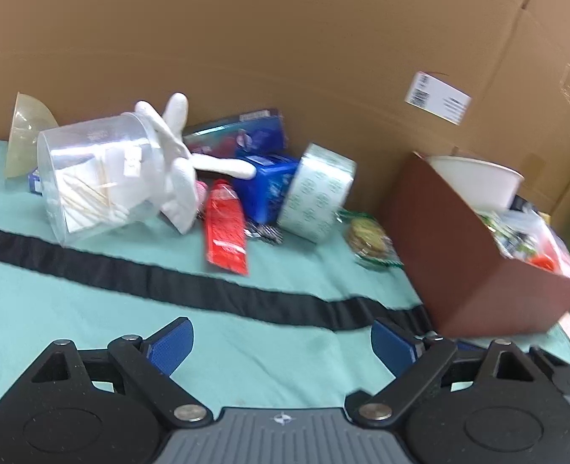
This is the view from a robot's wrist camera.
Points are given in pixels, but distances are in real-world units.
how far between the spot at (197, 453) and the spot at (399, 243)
0.314 m
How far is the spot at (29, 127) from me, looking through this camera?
0.206 m
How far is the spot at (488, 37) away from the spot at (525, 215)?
0.197 m
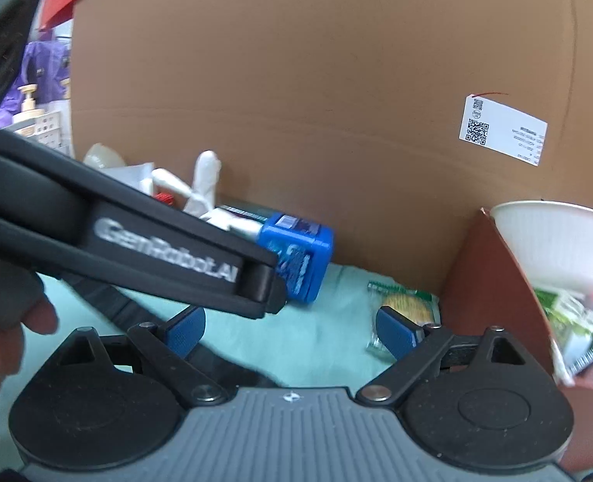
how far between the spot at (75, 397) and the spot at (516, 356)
0.124 m
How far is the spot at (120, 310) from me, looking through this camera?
0.190 m
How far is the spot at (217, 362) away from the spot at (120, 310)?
0.091 m
